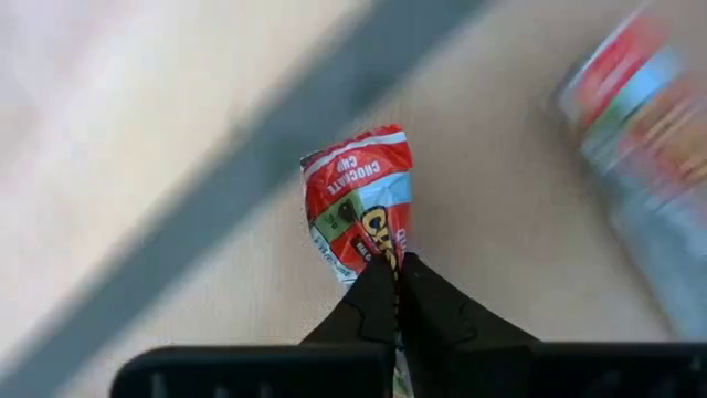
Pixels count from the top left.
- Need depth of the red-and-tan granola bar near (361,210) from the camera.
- Somewhere near 4.1 inches.
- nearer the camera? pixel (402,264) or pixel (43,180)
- Pixel (402,264), it seems.
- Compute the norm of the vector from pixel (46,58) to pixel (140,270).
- About 3.6 inches.
